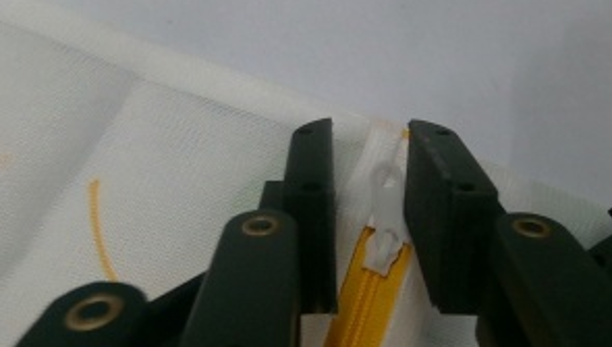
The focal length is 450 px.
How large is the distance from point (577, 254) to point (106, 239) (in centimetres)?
9.4

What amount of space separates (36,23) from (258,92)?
0.064 metres

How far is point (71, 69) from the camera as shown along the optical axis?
0.406ft

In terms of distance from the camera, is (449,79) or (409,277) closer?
(409,277)

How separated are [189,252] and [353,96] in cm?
6.0

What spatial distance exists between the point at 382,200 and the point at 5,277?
8.4cm

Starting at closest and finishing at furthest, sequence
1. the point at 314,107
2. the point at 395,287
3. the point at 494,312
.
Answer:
the point at 494,312 → the point at 395,287 → the point at 314,107

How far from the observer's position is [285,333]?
5.2 cm

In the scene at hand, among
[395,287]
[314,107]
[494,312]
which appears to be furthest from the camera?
[314,107]

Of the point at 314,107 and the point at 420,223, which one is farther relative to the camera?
the point at 314,107

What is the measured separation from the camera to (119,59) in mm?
126

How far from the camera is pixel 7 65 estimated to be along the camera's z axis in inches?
4.85

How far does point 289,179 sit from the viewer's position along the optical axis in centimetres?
8.0

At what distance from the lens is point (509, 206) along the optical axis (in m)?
0.113

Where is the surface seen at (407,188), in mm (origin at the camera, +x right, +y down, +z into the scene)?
(22, 3, 95)

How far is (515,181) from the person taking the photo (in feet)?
0.383

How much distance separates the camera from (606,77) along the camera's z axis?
0.441 ft

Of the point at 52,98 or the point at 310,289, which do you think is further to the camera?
the point at 52,98

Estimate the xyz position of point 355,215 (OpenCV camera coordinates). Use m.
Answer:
(0.012, 0.009, 0.103)

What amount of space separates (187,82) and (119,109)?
0.019 m

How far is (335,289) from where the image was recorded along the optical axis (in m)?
0.081

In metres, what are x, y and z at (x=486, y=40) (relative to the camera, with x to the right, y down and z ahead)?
(0.057, -0.042, 0.138)

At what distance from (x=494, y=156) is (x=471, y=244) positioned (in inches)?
2.26
